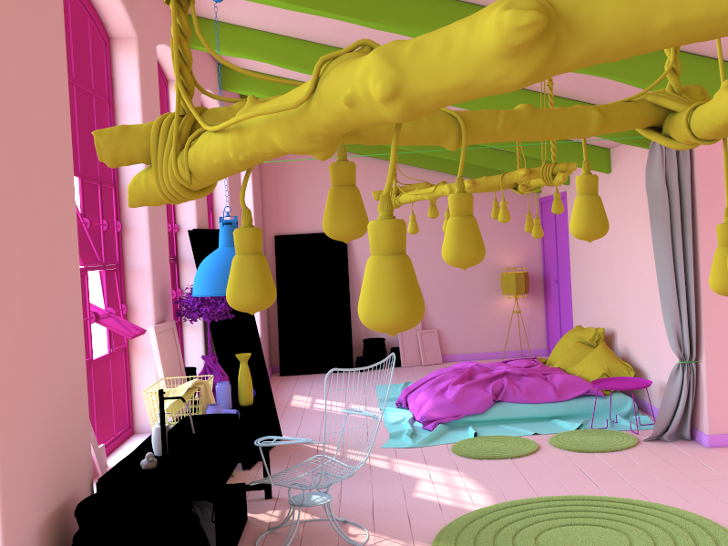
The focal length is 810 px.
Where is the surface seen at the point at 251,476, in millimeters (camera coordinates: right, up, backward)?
(-985, -1777, -7143)

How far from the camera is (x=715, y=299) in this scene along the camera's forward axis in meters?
7.05

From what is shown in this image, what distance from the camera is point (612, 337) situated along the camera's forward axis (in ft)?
31.7

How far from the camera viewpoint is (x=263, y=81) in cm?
925

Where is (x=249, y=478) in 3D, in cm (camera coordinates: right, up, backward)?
(-99, -178, -709)

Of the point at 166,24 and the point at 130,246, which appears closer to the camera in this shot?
the point at 130,246

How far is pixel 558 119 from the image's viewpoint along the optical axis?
1.95 meters

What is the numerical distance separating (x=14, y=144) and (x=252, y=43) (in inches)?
159

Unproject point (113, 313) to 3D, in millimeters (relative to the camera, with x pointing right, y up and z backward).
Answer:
(-1657, -265, -5427)

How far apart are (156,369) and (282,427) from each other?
3.35 m

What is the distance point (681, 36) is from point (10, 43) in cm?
335

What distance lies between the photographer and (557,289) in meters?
12.2

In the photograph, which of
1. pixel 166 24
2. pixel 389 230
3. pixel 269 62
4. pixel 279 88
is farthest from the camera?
pixel 279 88

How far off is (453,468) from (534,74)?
20.8 ft

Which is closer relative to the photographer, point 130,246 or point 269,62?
point 130,246

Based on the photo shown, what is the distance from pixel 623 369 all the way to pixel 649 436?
1.16 metres

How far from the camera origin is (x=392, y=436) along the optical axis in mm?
8152

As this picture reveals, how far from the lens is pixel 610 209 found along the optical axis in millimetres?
9428

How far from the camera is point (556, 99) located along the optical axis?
730cm

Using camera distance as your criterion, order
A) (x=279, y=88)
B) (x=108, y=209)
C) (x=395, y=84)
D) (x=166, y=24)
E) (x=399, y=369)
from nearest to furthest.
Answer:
(x=395, y=84) → (x=108, y=209) → (x=166, y=24) → (x=279, y=88) → (x=399, y=369)

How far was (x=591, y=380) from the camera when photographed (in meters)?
8.80

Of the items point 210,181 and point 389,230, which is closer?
point 389,230

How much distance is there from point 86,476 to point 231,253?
1641 millimetres
